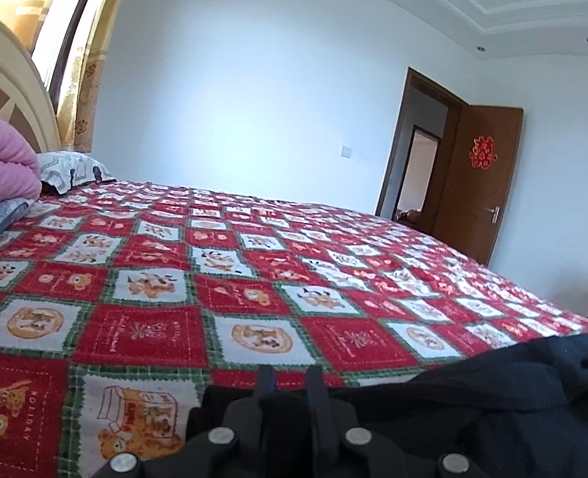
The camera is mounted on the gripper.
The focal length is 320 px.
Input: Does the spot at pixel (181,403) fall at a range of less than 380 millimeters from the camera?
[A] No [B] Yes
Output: B
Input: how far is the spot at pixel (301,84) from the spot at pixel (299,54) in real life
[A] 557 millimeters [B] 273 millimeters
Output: B
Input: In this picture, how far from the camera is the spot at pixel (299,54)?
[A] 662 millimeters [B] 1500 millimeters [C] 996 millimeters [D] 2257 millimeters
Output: D
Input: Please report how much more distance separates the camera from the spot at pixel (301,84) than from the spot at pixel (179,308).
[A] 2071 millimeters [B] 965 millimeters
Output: A
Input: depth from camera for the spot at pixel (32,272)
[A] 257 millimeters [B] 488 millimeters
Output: A
